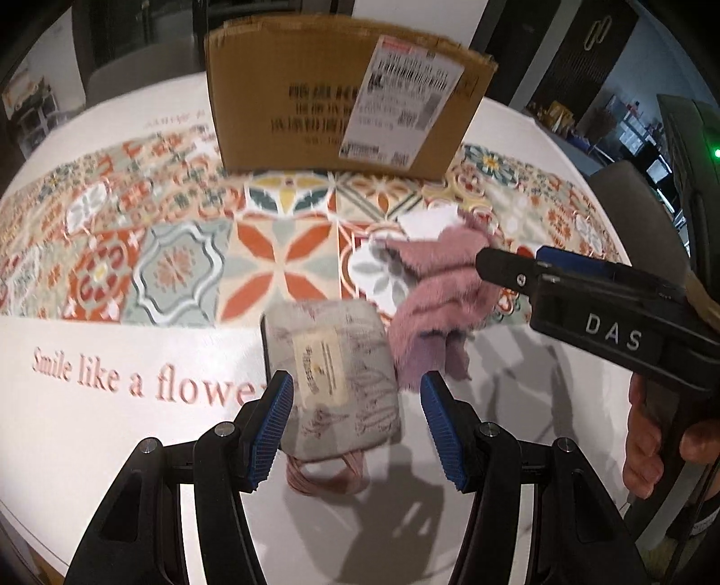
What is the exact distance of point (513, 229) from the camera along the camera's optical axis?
0.275 meters

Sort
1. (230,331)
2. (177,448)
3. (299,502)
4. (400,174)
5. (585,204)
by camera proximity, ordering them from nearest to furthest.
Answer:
(177,448) < (299,502) < (230,331) < (400,174) < (585,204)

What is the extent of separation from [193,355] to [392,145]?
244 mm

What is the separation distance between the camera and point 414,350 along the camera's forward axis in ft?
0.590

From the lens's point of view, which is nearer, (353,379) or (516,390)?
(353,379)

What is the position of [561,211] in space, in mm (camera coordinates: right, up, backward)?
(318, 148, -325)

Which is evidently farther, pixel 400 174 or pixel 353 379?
pixel 400 174

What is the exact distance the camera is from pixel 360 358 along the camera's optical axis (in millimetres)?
159

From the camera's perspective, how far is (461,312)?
192mm

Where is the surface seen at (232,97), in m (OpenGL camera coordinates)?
(-0.101, 0.169, -0.160)

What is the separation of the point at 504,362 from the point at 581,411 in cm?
12.1

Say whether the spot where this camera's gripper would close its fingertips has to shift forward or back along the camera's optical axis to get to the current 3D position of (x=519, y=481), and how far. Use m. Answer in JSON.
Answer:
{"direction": "back", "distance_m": 0.078}

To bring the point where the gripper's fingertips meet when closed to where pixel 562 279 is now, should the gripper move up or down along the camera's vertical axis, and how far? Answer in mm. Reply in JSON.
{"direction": "up", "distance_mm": 43}

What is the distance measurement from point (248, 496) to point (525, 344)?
249mm

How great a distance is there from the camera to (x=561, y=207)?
331 millimetres

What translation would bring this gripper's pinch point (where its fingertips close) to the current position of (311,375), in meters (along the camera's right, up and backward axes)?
(-0.027, -0.006, -0.028)

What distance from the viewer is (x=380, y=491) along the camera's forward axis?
0.495 feet

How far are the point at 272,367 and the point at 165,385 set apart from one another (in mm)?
83

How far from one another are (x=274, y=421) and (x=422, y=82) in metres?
0.248

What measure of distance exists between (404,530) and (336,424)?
0.096 metres

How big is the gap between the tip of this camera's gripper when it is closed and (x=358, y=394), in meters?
0.024

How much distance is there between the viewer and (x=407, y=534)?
139 millimetres

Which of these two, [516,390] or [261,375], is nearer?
[261,375]

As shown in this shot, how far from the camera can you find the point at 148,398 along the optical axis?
0.482 feet

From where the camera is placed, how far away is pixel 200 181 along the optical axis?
232 mm

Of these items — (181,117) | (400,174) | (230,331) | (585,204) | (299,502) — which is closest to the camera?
(299,502)

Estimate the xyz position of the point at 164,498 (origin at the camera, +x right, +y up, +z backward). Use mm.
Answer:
(-54, -54, -49)
